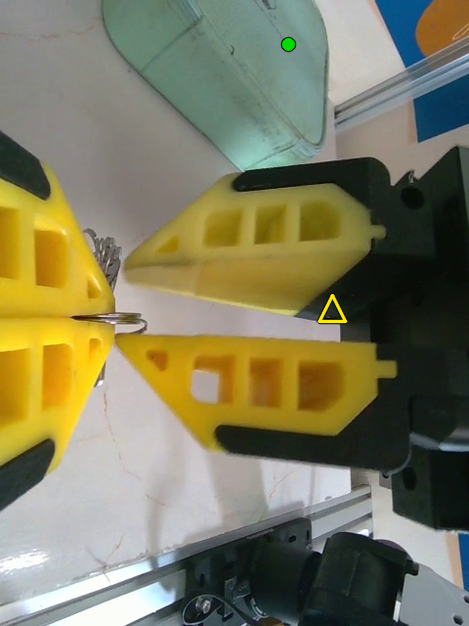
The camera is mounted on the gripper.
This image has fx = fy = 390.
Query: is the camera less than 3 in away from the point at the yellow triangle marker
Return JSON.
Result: {"value": false}
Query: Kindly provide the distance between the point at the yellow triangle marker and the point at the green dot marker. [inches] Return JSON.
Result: {"value_in": 15.9}
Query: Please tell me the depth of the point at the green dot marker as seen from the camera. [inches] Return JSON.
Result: {"value_in": 16.2}
